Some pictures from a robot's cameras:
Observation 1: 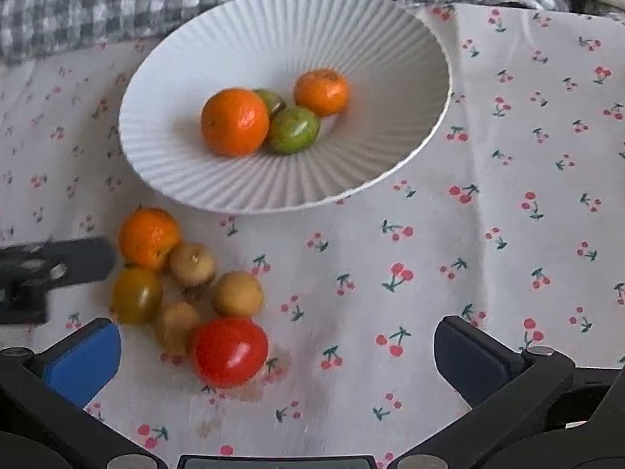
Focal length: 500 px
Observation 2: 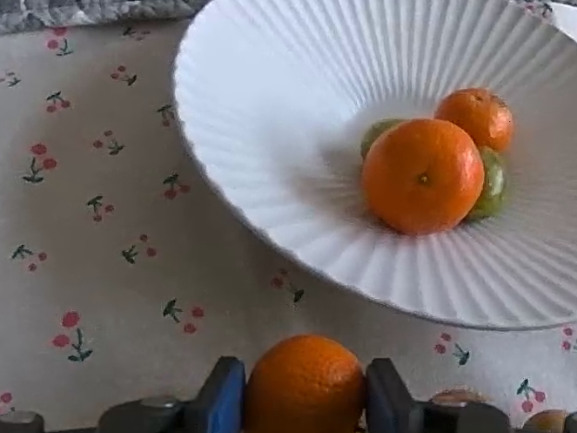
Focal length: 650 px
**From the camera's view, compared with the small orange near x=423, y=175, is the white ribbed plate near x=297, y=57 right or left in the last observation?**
left

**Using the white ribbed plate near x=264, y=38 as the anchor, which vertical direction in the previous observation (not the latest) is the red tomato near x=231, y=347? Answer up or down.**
down

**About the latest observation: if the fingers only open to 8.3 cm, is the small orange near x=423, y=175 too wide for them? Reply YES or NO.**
NO

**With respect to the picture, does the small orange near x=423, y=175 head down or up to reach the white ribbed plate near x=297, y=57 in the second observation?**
up

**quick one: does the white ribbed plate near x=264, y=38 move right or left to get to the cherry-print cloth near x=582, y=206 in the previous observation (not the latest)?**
right

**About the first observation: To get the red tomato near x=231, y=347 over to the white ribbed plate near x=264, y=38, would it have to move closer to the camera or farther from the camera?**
farther

